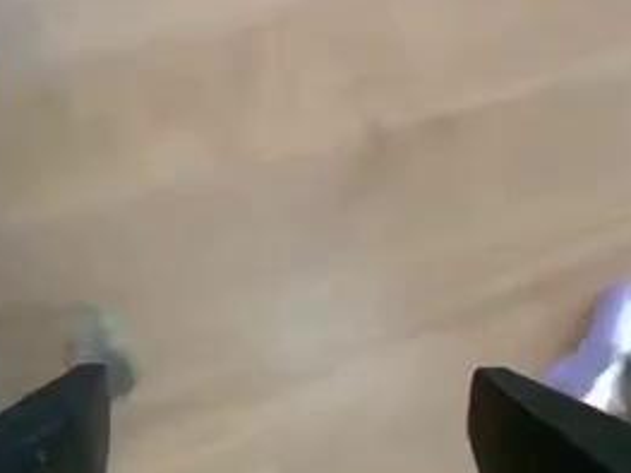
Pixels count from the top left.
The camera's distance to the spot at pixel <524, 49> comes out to 30.4cm.
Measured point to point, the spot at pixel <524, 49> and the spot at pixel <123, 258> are 17.1cm apart.
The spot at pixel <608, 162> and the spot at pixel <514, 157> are 4.2cm apart.
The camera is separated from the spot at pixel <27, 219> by 22.2cm.
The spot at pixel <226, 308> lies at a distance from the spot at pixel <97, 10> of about 10.1cm.
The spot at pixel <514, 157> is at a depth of 29.6cm.
